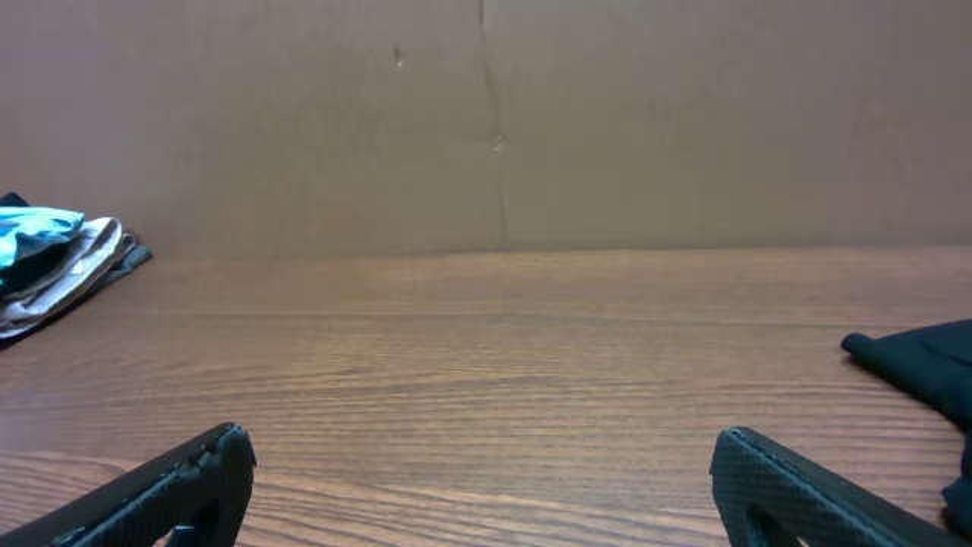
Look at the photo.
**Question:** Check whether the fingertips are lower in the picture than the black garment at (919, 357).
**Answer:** Yes.

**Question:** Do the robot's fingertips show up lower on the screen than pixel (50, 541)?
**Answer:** No.

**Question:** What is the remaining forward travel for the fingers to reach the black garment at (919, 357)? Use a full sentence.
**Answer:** The fingertips would draw level with the black garment at (919, 357) after a forward move of 228 mm.

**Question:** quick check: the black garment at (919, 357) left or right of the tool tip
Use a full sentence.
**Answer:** Measured against the claw, the black garment at (919, 357) lies right.

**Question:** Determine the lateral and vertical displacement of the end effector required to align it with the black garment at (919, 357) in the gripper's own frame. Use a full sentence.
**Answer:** The alignment correction needed for the black garment at (919, 357) in the end effector's frame is 317 mm right and 134 mm down.

